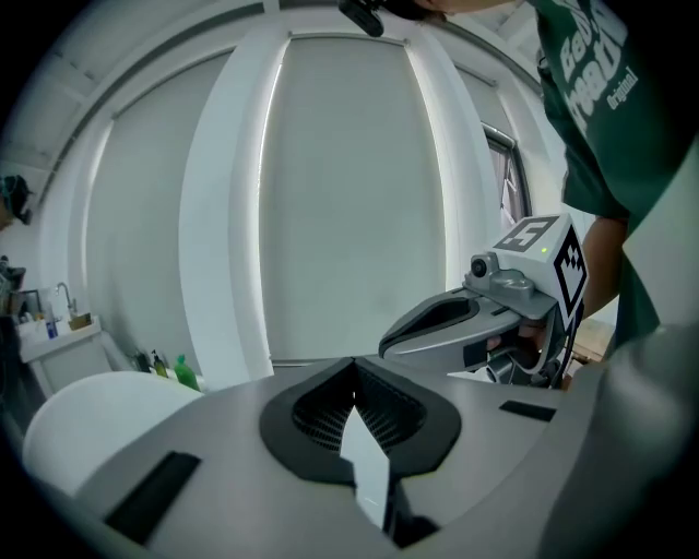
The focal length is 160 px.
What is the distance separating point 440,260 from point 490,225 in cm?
23.4

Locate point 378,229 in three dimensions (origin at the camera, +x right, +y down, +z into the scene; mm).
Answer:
(97, -178, 578)

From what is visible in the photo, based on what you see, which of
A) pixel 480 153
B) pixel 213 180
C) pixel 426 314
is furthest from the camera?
pixel 480 153

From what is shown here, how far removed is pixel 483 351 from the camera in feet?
0.35

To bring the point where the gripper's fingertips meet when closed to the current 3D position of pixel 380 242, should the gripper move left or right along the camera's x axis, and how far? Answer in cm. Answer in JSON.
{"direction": "right", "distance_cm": 9.7}

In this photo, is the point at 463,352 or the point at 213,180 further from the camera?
the point at 213,180

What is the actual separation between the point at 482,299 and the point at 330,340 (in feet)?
1.79

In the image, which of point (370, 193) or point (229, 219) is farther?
point (370, 193)

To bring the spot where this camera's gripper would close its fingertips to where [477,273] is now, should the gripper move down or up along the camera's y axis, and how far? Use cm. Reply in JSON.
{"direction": "up", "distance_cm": 5.9}

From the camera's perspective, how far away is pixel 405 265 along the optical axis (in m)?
0.61

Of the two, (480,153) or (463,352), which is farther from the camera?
(480,153)

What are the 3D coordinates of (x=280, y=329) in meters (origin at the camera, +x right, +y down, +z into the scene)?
(-0.265, 0.187, 0.571)

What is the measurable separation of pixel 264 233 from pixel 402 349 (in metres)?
0.58

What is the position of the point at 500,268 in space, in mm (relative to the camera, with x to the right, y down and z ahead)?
(154, -11, 137)

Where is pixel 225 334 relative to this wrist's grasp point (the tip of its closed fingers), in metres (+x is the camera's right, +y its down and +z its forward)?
(-0.370, 0.107, 0.284)

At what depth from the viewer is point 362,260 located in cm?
58.3

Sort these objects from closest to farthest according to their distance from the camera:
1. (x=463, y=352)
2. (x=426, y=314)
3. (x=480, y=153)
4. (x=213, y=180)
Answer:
(x=463, y=352)
(x=426, y=314)
(x=213, y=180)
(x=480, y=153)

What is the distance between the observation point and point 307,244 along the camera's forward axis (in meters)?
0.56

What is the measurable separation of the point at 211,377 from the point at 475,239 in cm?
101.9

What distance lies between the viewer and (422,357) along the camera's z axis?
11.5cm

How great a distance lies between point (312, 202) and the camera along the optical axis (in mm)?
541

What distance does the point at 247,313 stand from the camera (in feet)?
1.52

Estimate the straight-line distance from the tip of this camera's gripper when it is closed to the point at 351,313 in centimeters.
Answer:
49.2

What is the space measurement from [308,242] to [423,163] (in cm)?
56.9

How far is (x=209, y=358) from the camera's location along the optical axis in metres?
0.39

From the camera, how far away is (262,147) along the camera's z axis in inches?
19.38

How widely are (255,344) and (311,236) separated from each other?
415 mm
